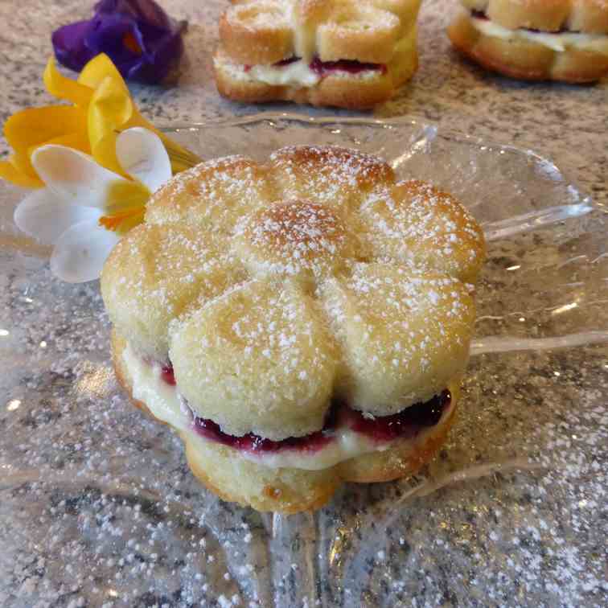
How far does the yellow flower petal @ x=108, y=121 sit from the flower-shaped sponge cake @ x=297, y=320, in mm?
91 mm
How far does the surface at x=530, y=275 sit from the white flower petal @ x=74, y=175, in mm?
122 mm
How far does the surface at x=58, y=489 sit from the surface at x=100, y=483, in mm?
9 mm
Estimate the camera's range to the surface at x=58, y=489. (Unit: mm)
206 mm
